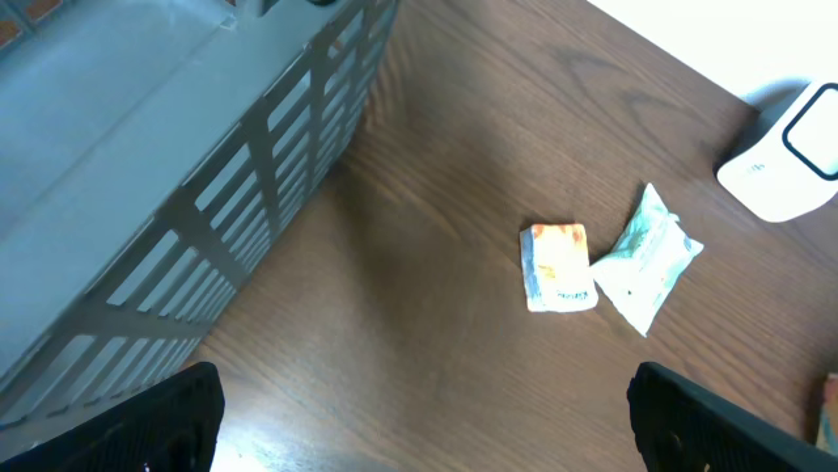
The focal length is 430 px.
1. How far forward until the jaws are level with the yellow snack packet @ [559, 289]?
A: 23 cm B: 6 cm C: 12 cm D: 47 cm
A
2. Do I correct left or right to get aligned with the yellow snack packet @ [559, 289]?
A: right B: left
A
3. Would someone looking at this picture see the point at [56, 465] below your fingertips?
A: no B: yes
B
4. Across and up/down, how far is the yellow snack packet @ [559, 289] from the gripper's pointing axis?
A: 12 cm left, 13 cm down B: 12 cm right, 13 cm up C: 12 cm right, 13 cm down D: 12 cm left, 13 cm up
C
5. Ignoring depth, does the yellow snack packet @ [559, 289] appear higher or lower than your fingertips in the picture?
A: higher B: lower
A
